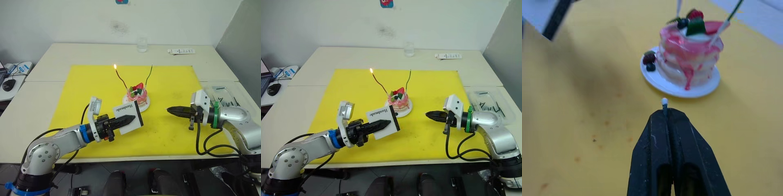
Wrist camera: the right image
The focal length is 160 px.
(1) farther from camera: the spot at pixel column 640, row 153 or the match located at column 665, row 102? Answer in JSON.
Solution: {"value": "match located at column 665, row 102"}
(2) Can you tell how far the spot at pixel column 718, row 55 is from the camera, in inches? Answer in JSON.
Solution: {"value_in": 8.1}
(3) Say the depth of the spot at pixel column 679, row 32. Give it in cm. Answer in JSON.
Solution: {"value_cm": 19.7}
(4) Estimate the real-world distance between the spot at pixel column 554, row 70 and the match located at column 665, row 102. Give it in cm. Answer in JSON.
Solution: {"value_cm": 20.3}
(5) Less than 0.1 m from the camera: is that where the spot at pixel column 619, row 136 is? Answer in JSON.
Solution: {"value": false}
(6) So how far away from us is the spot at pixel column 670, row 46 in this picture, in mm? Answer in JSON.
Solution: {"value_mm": 196}
